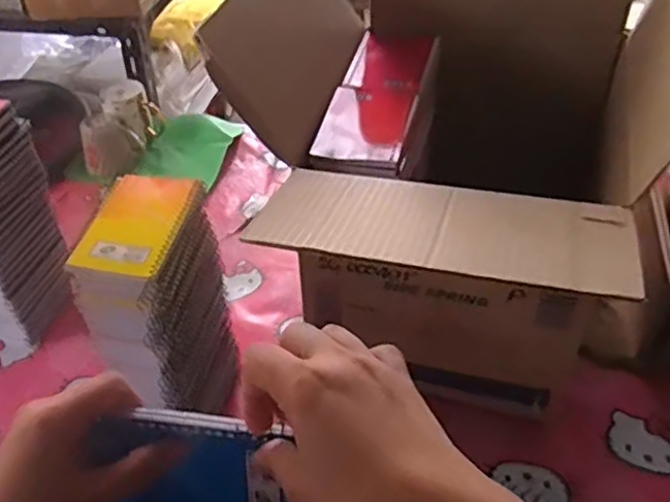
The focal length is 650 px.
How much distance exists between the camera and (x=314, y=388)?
0.919 ft

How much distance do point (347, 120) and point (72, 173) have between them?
468 millimetres

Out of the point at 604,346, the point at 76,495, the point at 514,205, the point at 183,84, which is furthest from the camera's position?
the point at 183,84

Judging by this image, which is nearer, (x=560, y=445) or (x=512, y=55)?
(x=560, y=445)

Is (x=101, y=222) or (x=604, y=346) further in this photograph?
(x=604, y=346)

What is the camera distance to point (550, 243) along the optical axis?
1.573 ft

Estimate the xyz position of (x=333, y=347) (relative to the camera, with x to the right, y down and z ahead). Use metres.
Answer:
(-0.001, 0.047, 0.312)

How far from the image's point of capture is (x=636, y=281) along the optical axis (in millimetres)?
439

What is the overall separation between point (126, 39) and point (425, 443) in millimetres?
1097

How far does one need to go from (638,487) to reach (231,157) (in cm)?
76.9

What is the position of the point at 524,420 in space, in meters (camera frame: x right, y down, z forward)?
(0.208, 0.191, 0.738)

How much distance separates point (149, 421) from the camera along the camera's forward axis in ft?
1.129

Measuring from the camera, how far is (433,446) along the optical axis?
26.9cm

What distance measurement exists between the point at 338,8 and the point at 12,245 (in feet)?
1.564

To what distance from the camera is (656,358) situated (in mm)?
773

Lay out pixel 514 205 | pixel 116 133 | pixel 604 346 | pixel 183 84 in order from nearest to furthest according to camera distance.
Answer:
1. pixel 514 205
2. pixel 604 346
3. pixel 116 133
4. pixel 183 84

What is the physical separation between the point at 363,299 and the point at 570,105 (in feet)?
1.150

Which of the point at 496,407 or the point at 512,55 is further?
the point at 512,55

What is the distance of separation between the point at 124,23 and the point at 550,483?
0.993m

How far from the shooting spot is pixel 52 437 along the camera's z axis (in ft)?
1.035

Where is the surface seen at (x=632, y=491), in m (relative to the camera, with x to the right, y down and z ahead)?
(0.296, 0.245, 0.675)

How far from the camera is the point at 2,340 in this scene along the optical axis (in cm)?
81.6

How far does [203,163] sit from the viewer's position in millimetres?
1117
